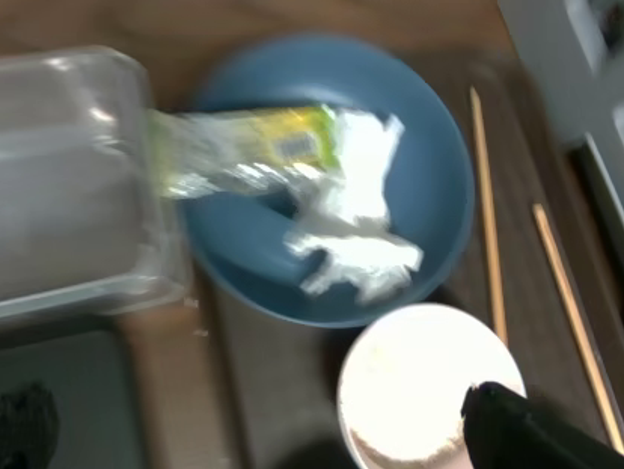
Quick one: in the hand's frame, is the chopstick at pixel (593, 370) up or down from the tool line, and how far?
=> Down 177 millimetres
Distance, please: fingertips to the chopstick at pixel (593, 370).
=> Roughly 369 millimetres
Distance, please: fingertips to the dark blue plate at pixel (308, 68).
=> Roughly 303 millimetres
